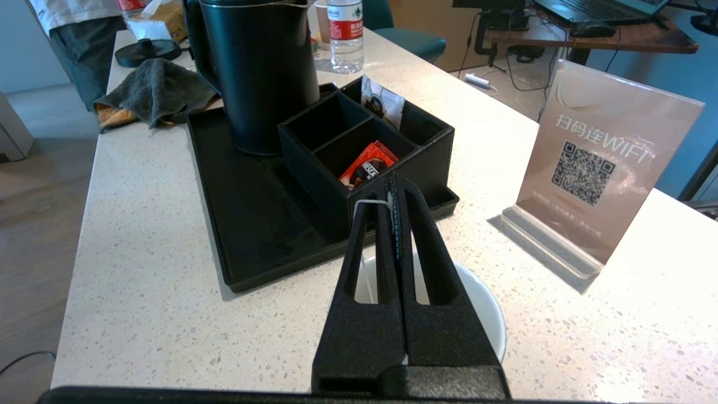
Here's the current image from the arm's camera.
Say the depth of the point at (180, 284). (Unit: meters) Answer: 0.339 m.
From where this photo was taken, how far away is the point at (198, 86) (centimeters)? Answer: 64.6 cm.
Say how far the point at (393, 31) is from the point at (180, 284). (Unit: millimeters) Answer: 1677 mm.
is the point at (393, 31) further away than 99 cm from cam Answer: Yep.
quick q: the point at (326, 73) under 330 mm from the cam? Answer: Nope.
